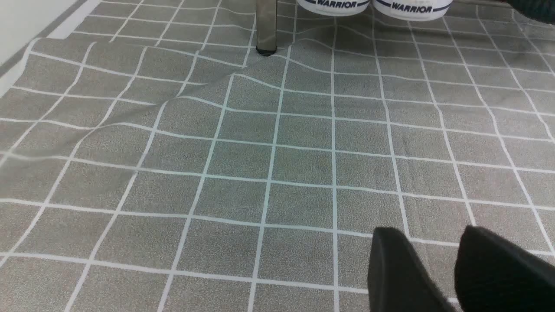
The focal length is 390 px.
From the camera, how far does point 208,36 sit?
433 millimetres

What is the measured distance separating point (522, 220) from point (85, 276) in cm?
28.5

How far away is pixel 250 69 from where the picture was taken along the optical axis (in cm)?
38.6

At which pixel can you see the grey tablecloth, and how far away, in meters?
(217, 173), 0.290 meters

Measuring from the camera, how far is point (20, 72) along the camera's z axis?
1.224 ft

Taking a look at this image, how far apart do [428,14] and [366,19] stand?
0.175m

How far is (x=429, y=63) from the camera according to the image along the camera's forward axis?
41.9 centimetres

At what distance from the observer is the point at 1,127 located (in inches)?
12.49

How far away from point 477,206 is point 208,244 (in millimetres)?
190

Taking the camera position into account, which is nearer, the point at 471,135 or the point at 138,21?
the point at 471,135

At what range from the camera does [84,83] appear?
36.0cm

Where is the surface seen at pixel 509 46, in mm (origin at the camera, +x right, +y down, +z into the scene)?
(265, -132, 453)

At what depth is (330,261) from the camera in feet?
0.796

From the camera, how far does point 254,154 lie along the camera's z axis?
307 mm

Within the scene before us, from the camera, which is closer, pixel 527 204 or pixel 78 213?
pixel 78 213

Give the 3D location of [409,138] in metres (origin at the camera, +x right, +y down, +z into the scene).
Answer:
(0.109, -0.019, 0.329)

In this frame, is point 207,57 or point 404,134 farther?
point 207,57

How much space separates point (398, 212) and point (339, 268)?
0.211 feet
